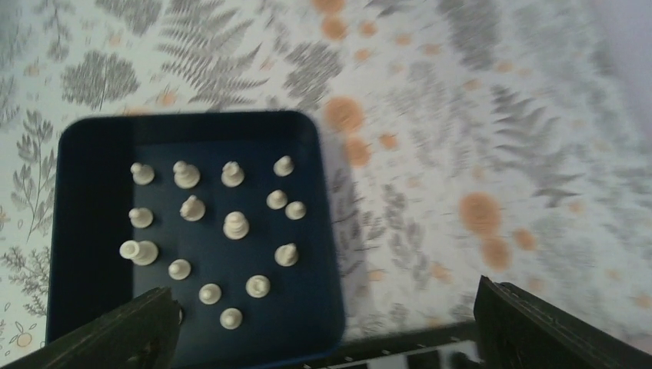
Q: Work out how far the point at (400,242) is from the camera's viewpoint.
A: 312 mm.
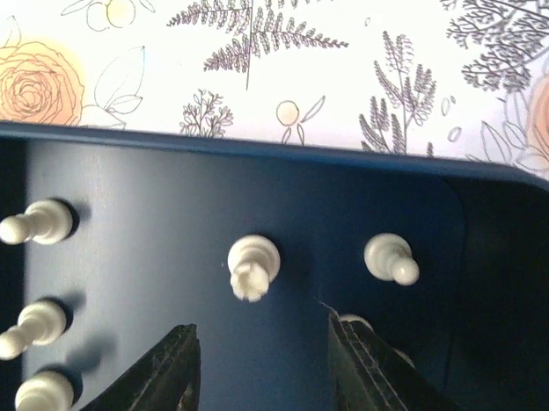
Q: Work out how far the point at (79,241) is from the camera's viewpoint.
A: 133 mm.
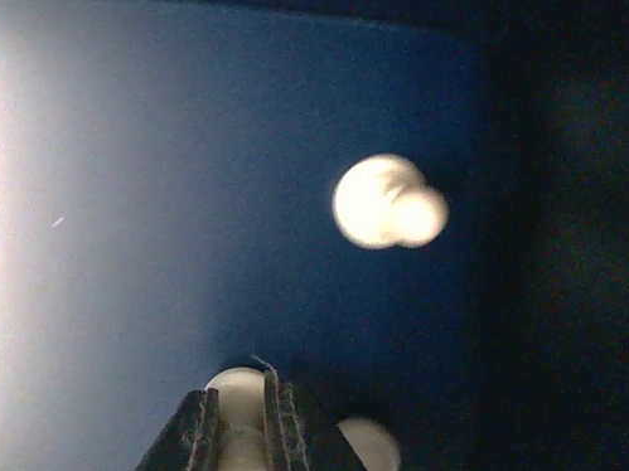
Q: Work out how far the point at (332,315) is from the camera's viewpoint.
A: 105 mm.
